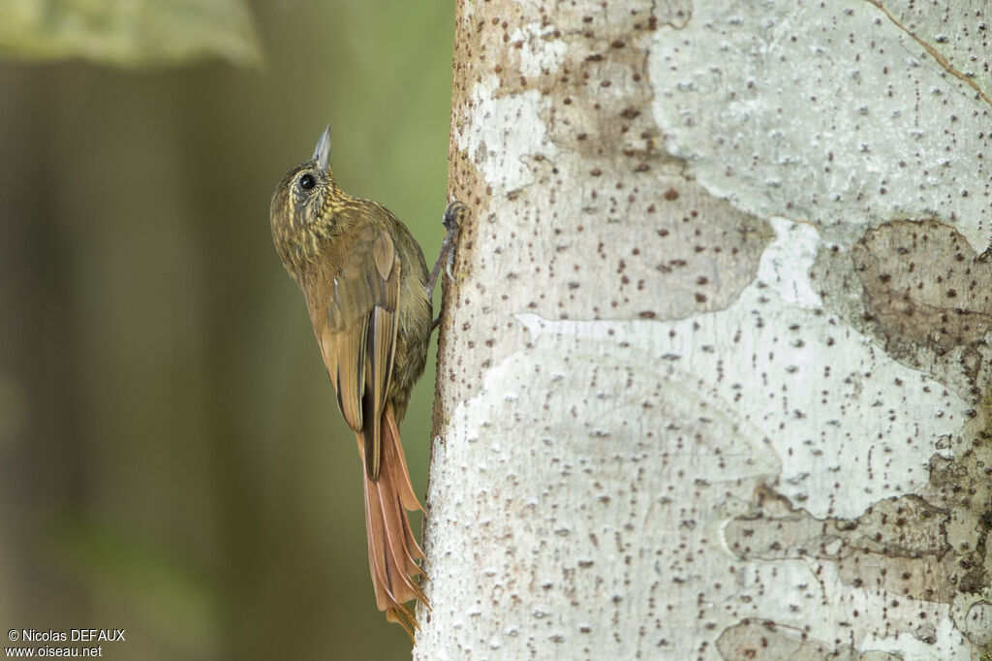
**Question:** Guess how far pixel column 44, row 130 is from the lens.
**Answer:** about 47.3 centimeters

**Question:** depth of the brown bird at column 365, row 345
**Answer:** about 34.9 centimeters

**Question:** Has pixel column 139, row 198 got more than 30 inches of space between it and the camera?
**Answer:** no

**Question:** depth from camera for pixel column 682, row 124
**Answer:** about 24.9 centimeters

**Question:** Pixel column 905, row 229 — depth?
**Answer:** about 24.7 centimeters

